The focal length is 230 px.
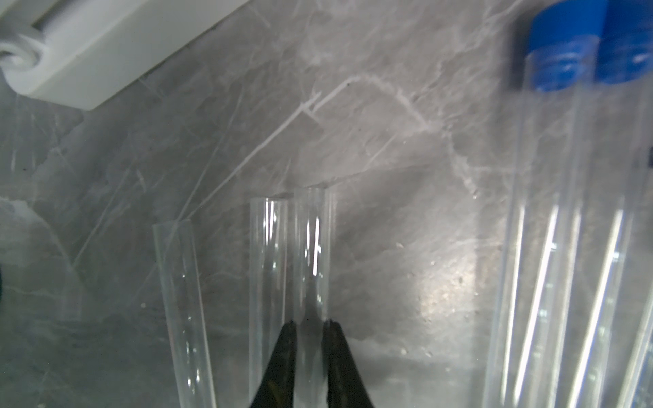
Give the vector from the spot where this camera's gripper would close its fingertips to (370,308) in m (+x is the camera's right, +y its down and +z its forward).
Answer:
(0.022, -0.010, 0.000)

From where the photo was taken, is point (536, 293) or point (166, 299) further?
point (166, 299)

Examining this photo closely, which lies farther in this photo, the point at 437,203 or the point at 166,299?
the point at 166,299

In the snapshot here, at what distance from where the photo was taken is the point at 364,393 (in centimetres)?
6.4

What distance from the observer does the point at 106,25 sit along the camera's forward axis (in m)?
0.083

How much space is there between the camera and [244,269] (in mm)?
106

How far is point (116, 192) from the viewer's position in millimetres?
117

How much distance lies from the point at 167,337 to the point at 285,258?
0.077m

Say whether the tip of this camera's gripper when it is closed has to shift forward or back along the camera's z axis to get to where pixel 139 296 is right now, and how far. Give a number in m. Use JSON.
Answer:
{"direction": "forward", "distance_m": 0.024}

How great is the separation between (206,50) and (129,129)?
54 mm

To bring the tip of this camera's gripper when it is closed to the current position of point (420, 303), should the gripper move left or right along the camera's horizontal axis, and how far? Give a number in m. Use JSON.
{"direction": "right", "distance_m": 0.041}

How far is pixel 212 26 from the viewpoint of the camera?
0.326 ft

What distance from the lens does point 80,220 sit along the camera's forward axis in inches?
4.85

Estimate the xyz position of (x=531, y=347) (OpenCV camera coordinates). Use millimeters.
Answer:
(79, 50, 84)

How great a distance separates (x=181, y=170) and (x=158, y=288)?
5.8 centimetres

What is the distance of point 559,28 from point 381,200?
0.069 metres

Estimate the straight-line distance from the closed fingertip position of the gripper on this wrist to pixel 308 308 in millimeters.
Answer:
10

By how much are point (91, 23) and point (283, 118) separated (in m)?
0.074

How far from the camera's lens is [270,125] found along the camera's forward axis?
98 millimetres

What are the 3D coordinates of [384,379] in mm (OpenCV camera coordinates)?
(29, 69, 97)

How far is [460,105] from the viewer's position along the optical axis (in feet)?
0.271

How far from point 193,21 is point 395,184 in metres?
0.102

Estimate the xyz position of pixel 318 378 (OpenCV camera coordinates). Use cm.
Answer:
(0.1, 7.3, 10.3)

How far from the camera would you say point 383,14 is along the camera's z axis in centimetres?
8.5

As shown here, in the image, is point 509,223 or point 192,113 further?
point 192,113
